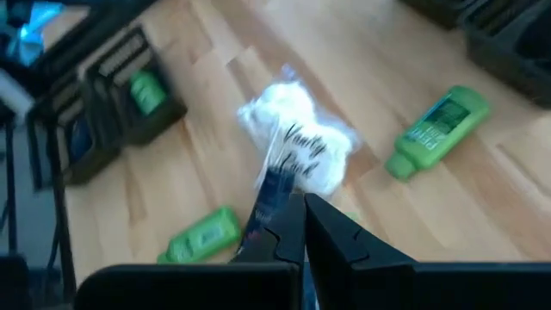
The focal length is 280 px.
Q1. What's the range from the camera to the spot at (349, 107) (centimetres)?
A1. 30 cm

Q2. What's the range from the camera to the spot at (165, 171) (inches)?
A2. 14 in

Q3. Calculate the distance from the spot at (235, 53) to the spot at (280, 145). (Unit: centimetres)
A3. 18 cm

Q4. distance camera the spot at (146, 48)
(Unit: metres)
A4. 0.41 m

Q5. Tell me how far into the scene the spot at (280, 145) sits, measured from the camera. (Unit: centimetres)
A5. 28 cm

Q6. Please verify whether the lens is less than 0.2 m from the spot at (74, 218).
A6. No

